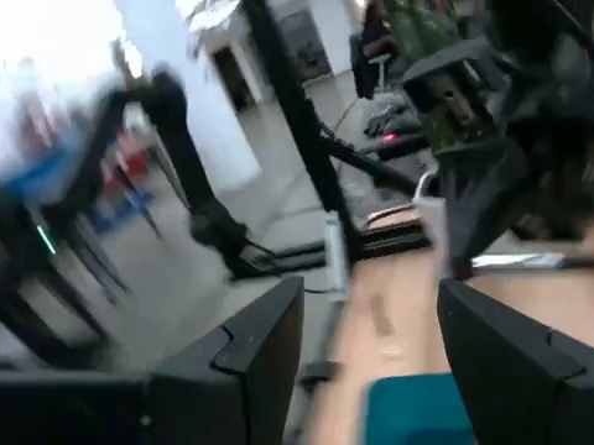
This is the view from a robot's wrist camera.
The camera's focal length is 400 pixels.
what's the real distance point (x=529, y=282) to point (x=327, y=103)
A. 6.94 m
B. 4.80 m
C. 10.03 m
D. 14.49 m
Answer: B
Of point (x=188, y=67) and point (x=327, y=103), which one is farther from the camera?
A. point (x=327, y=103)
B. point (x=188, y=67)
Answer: A
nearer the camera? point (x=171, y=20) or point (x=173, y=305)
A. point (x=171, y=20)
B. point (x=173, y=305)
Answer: B
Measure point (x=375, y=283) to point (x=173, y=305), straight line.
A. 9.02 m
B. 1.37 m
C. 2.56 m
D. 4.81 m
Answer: C
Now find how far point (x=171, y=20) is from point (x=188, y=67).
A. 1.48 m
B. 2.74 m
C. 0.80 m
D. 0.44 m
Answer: D
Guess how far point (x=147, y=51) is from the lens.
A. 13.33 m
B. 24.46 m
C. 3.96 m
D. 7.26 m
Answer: C
